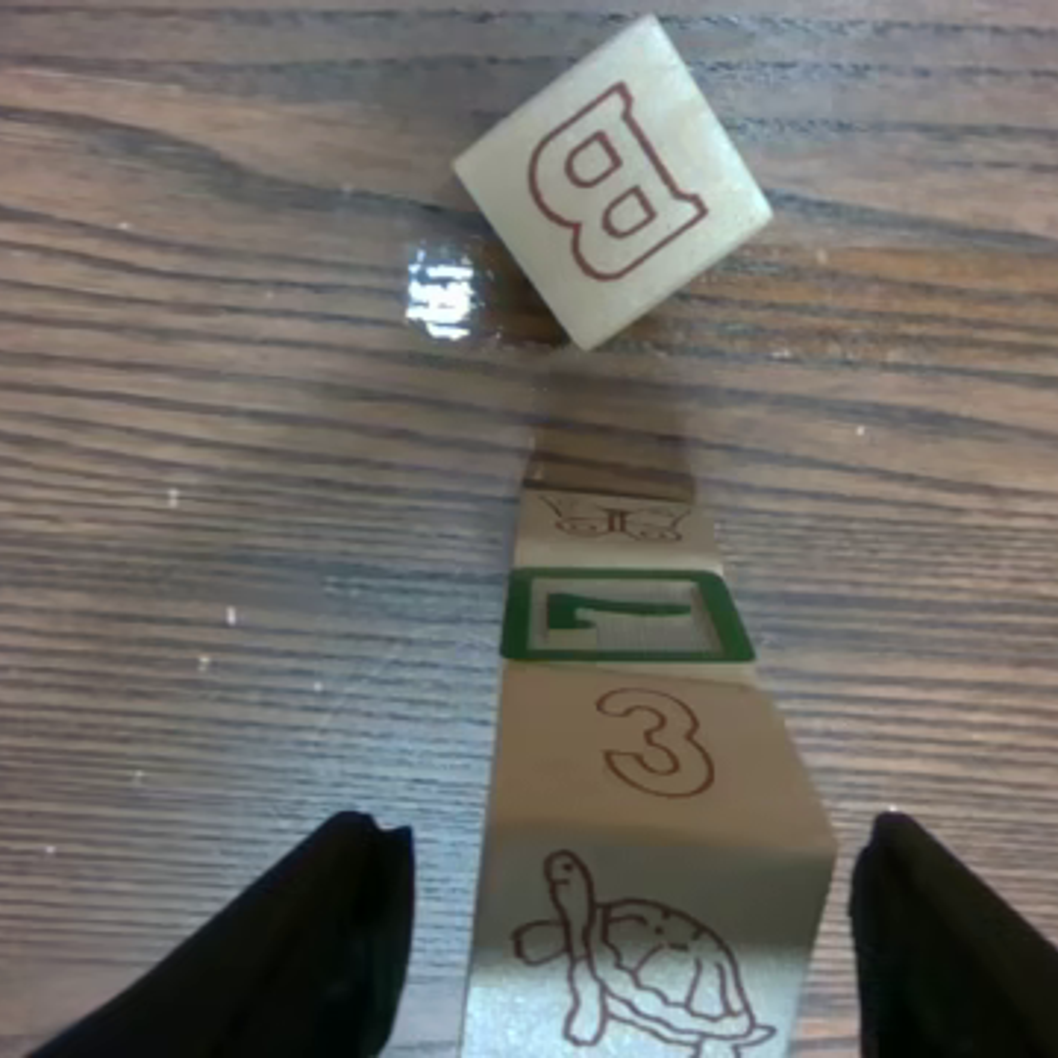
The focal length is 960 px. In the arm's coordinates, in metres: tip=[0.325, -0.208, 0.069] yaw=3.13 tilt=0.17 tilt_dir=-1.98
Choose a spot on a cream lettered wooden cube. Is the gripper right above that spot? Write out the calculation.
Cream lettered wooden cube: pixel (606, 177)
Spot straight below the gripper: (590, 868)
Error right in the image ≈ 0.004 m
Error up in the image ≈ 0.068 m
Image right, in the arm's axes = (cos(yaw), sin(yaw)) = (cos(3.13), sin(3.13)) = (-1.000, 0.012)
Image up, in the arm's axes = (-sin(yaw), cos(yaw)) = (-0.012, -1.000)
Move = error right · image right + error up · image up = 0.004 · (-1.000, 0.012) + 0.068 · (-0.012, -1.000) = (-0.005, -0.068) m
New position = tip + move = (0.325, -0.208) + (-0.005, -0.068) = (0.320, -0.276) m
Length of the move = √((-0.005)² + (-0.068)²) = 0.068 m
Lined up (within 0.02 m)? 0.068 ≥ 0.02, so no
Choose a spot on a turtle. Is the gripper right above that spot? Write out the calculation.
Turtle: pixel (650, 968)
Spot straight below the gripper: (590, 868)
Error right in the image ≈ 0.005 m
Error up in the image ≈ 0.000 m
Image right, in the arm's axes = (cos(yaw), sin(yaw)) = (cos(3.13), sin(3.13)) = (-1.000, 0.012)
Image up, in the arm's axes = (-sin(yaw), cos(yaw)) = (-0.012, -1.000)
Move = error right · image right + error up · image up = 0.005 · (-1.000, 0.012) + 0.000 · (-0.012, -1.000) = (-0.005, 0.000) m
New position = tip + move = (0.325, -0.208) + (-0.005, 0.000) = (0.320, -0.208) m
Length of the move = √((-0.005)² + 0.000²) = 0.005 m
Lined up (within 0.02 m)? 0.005 < 0.02, so yes
